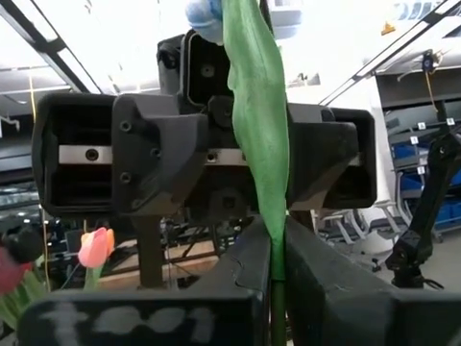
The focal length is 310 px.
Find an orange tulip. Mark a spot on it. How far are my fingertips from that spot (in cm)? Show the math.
Where the fingertips would meet: at (276, 230), depth: about 11.0 cm
Orange tulip: at (95, 251), depth: about 36.8 cm
Forward = object depth - fingertip depth = 36.8 - 11.0 = 25.8 cm
Right of the fingertips: about -19.1 cm
Down from the fingertips: about 7.1 cm
Distance = sqrt(forward^2 + right^2 + down^2) = sqrt(25.8^2 + (-19.1)^2 + 7.1^2) = 32.9 cm
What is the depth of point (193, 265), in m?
1.909
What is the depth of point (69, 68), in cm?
235.3
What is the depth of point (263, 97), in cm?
9.8
